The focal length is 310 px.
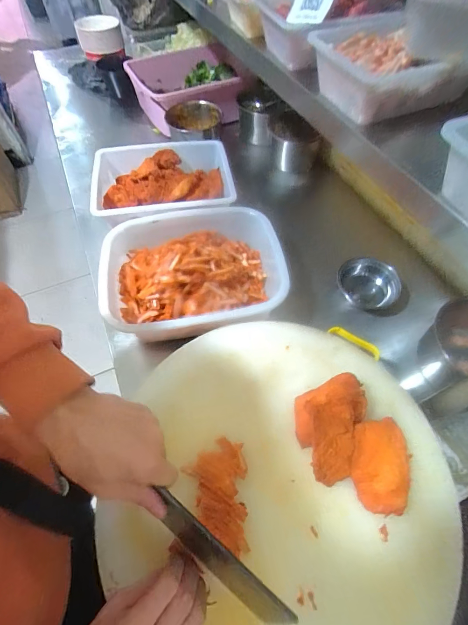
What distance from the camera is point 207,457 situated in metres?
0.380

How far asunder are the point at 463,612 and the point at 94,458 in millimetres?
735

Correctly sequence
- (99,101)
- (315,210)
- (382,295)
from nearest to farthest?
(382,295) < (315,210) < (99,101)

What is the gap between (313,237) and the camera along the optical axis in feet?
3.518

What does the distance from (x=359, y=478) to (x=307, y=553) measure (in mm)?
98

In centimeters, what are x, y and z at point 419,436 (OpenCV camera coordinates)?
(23.9, 16.0, 38.8)

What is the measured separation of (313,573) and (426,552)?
121 millimetres

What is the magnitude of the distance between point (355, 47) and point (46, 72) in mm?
1543

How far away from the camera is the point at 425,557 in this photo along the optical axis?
1.042 ft

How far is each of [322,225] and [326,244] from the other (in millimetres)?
70

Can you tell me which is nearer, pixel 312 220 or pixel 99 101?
pixel 312 220

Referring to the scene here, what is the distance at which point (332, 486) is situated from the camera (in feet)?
1.185

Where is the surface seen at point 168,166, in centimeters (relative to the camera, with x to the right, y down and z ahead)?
(-17.0, -37.7, 80.6)

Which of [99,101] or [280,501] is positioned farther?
[99,101]

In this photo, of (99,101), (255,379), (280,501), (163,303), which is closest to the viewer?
(280,501)

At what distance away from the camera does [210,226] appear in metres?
0.689

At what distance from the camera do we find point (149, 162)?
773 mm

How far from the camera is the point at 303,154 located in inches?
33.71

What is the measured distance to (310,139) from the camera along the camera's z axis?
31.53 inches

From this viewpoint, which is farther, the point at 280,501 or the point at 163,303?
the point at 163,303

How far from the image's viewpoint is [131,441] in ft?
0.875

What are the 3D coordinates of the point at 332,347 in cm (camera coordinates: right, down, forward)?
(14.8, 5.2, 45.7)

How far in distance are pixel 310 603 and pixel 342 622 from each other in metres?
0.033
